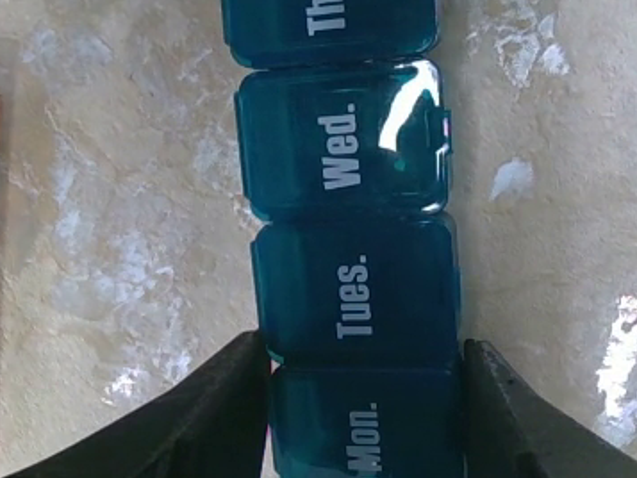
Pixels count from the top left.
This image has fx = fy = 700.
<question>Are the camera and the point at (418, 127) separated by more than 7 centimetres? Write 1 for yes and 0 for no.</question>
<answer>1</answer>
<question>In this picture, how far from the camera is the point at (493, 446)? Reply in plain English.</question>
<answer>The image puts the point at (493, 446) at a depth of 10 centimetres.</answer>
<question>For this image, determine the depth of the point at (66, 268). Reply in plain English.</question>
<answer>The depth of the point at (66, 268) is 18 centimetres.</answer>
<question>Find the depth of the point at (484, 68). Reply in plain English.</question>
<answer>The distance from the camera to the point at (484, 68) is 14 centimetres.</answer>
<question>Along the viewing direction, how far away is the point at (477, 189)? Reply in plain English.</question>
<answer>From the viewpoint of this photo, the point at (477, 189) is 15 centimetres away.</answer>
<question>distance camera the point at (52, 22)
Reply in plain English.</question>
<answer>From the lens, the point at (52, 22) is about 16 centimetres away.</answer>
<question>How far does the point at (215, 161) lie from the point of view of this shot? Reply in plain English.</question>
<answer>Along the camera's viewing axis, the point at (215, 161) is 16 centimetres out.</answer>
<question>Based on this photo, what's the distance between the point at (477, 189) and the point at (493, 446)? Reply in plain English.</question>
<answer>distance from the point at (477, 189) to the point at (493, 446) is roughly 6 centimetres</answer>
